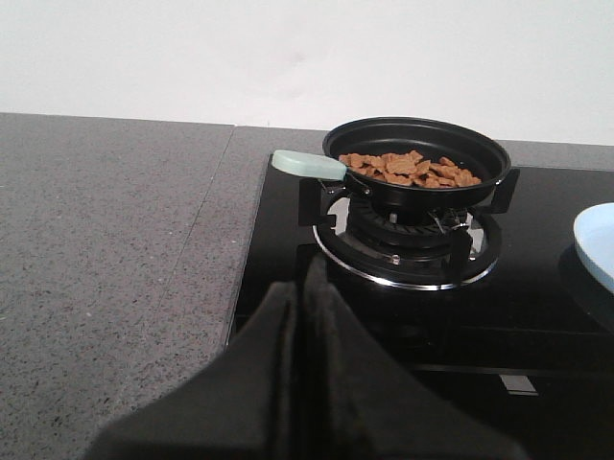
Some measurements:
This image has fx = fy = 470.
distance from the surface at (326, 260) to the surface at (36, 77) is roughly 52.1 centimetres
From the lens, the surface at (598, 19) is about 60.9 centimetres away.
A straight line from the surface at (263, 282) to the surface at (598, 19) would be 55.6 centimetres long.
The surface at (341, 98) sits 67.3 centimetres from the camera.
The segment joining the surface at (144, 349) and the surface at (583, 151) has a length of 63.2 centimetres.
